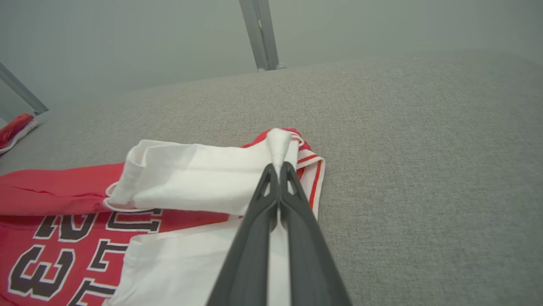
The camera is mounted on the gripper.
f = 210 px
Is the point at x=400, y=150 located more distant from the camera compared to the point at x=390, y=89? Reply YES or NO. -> NO.
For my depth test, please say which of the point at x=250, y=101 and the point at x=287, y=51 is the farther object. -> Between the point at x=250, y=101 and the point at x=287, y=51, the more distant from the lens is the point at x=287, y=51.
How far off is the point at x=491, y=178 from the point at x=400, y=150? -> distance from the point at x=400, y=150 to the point at x=491, y=178 is roughly 70 millimeters
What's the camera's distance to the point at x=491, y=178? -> Seen from the camera, the point at x=491, y=178 lies at a depth of 164 millimeters.
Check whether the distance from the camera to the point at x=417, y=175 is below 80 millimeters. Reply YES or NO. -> NO.
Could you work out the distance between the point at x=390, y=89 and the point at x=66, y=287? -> The actual distance between the point at x=390, y=89 and the point at x=66, y=287 is close to 391 millimeters.
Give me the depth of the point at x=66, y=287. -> The point at x=66, y=287 appears at a camera distance of 165 millimeters.
